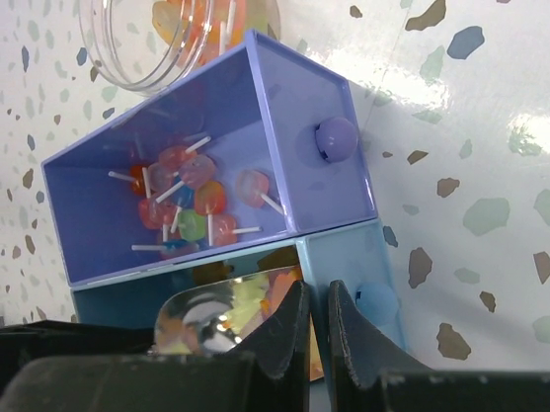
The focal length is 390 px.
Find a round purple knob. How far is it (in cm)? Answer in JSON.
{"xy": [337, 133], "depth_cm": 15.9}
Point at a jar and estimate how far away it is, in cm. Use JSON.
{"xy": [143, 43], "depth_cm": 26.9}
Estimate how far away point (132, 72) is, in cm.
27.9
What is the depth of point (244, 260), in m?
0.236
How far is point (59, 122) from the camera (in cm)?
33.4
